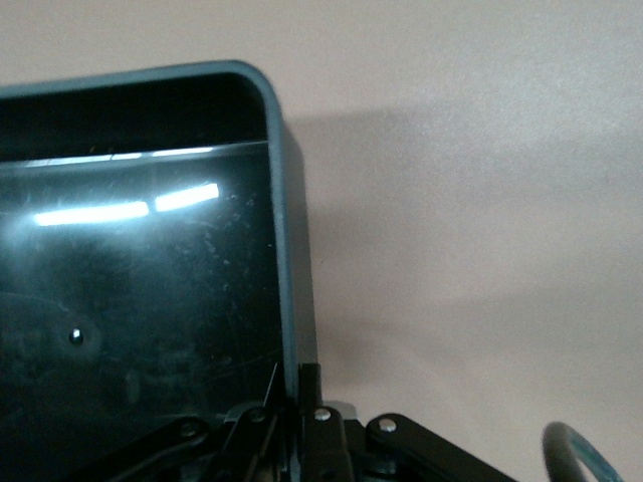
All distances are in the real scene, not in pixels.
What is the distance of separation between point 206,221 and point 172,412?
113mm

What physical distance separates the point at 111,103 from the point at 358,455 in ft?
0.46

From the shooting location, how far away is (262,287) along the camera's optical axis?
0.21m

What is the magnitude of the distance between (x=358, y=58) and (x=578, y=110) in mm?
115

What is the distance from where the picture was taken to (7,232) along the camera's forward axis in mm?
219

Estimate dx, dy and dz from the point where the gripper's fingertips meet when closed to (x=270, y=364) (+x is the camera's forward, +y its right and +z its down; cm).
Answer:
(5.2, -1.9, 0.8)

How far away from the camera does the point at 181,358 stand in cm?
22.0

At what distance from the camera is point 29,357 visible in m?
0.23

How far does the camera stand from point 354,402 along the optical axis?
22.8 centimetres

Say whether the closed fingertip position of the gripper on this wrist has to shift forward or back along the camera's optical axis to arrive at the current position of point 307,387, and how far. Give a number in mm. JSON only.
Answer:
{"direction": "back", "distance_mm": 25}

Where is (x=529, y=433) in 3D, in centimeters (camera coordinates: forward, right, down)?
(22.3, 11.9, 11.1)

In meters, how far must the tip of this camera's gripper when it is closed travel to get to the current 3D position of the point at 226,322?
0.07

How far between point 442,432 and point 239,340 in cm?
12.8

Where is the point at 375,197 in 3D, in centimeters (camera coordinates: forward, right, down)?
(21.1, 2.8, -2.5)

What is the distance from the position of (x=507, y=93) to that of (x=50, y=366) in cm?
29.7

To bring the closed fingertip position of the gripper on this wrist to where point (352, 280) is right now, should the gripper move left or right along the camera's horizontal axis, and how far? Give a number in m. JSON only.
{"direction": "right", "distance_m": 0.026}

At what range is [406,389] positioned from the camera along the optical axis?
0.23 meters

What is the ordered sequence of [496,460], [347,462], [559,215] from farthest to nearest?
[496,460] > [559,215] > [347,462]

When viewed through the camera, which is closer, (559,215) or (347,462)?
(347,462)

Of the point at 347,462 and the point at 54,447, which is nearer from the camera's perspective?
the point at 347,462

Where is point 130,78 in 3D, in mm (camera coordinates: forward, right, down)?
(117, -59, -50)

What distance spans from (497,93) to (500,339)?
13.3 centimetres

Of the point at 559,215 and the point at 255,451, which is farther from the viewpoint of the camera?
the point at 559,215

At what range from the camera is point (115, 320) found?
221 millimetres

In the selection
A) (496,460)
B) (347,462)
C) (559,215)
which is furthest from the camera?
(496,460)

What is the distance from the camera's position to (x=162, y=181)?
0.684 ft

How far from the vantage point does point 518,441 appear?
225 millimetres
